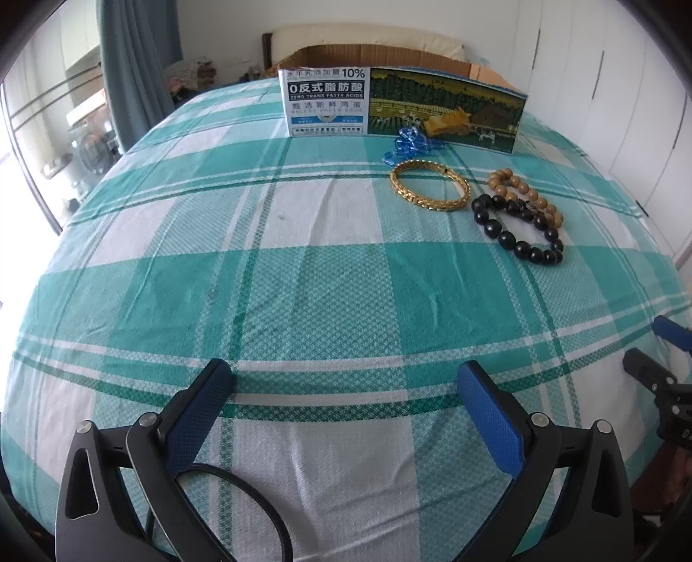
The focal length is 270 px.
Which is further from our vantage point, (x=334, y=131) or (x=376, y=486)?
(x=334, y=131)

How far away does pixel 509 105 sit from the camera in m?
0.20

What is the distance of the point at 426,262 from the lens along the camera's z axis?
0.15 meters

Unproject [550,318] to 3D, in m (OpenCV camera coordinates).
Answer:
(0.125, 0.020, 0.125)

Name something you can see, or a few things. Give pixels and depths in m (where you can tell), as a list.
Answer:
- brown bead bracelet (523, 196)
- open printed cardboard box (402, 102): 0.220 m
- gold chain bracelet (429, 191)
- bed (303, 277): 0.142 m
- black bead bracelet (517, 228)

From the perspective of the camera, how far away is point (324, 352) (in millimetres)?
117

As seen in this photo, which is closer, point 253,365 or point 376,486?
point 376,486

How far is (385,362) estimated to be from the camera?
11.5cm

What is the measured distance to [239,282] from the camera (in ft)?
0.46

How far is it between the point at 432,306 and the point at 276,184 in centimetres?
14.9

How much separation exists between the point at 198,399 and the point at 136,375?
65 mm

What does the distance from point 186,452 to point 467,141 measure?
1.139 ft

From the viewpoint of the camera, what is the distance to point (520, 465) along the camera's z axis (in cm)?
4.9

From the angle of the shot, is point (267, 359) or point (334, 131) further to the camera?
point (334, 131)

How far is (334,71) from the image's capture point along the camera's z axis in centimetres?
19.4

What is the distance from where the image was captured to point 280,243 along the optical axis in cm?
15.8

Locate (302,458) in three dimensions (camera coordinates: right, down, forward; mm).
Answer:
(-16, 68, 89)

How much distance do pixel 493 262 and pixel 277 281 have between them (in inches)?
5.16
